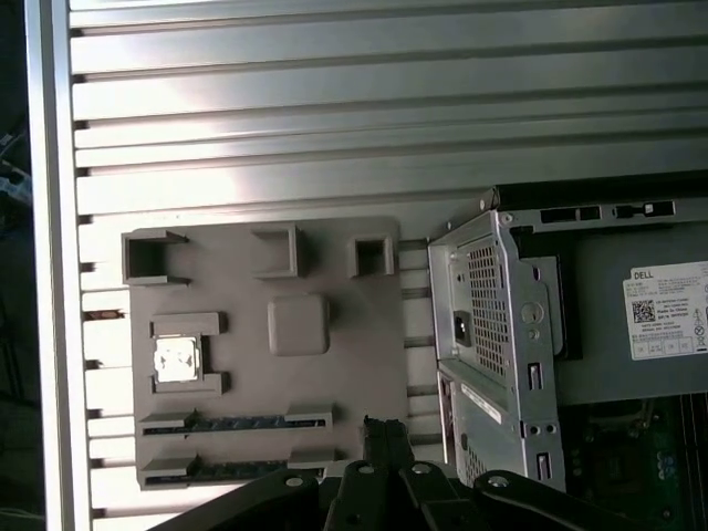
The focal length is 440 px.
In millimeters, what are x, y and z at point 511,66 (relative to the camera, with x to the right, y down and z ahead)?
(134, -174, 369)

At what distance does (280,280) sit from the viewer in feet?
1.156

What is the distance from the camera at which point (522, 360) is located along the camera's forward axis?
185 millimetres

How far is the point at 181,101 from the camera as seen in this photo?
36.4 centimetres

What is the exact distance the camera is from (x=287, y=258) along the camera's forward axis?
35.3cm

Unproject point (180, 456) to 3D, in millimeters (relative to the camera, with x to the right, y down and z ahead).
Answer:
(-137, 147, 345)

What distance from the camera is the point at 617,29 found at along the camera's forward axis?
0.371 m

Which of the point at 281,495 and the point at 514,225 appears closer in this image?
the point at 281,495

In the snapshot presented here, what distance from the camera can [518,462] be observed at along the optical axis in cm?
19.0

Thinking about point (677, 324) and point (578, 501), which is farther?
point (677, 324)

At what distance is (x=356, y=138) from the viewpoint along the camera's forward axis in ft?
1.198

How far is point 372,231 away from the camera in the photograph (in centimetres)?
35.6

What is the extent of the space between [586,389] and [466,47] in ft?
0.979

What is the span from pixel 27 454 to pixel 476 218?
4.668 ft

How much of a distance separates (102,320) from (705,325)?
401 mm

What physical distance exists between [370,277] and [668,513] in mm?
298

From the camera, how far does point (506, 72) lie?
0.369 m

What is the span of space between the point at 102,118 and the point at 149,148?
4.8 centimetres

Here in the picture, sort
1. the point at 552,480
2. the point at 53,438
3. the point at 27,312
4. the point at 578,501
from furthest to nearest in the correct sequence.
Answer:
the point at 27,312
the point at 53,438
the point at 552,480
the point at 578,501

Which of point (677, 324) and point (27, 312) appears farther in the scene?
point (27, 312)

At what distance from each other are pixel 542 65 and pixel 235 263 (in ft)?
1.009

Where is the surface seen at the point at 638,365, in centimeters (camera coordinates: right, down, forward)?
(13.2, 4.4, 20.1)

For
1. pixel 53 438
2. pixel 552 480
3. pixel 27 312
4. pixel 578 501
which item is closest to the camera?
pixel 578 501
